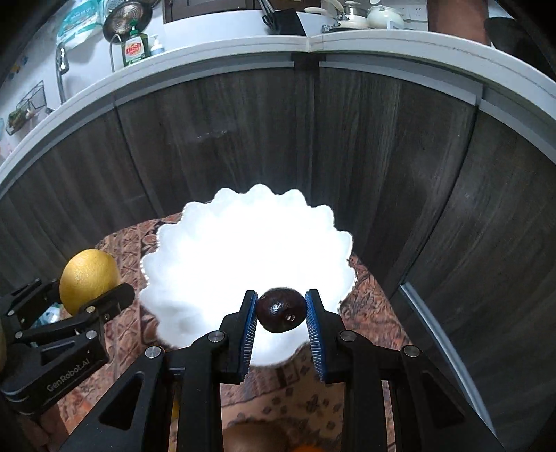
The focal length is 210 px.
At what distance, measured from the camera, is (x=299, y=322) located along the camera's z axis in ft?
0.364

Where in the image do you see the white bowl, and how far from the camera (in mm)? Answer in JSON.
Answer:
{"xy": [243, 257], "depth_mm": 333}

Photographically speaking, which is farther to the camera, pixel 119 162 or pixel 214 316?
pixel 119 162

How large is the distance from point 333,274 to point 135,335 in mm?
301

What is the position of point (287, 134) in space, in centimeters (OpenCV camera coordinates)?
(1.6, -26.1, 48.8)

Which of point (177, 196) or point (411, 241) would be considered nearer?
point (411, 241)

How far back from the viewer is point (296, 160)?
55.1cm

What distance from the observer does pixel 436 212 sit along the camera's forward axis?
0.783ft

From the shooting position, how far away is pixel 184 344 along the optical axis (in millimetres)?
193

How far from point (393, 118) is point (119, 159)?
0.544 metres

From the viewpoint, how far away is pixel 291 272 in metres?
0.311

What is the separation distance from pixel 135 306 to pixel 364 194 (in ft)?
1.498

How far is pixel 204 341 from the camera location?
0.068m

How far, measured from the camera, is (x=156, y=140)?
376 millimetres

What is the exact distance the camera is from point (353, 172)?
39.9cm

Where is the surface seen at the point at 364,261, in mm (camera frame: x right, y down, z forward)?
(186, 51, 455)

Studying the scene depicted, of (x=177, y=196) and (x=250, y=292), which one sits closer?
(x=250, y=292)

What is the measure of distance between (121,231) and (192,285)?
0.899ft
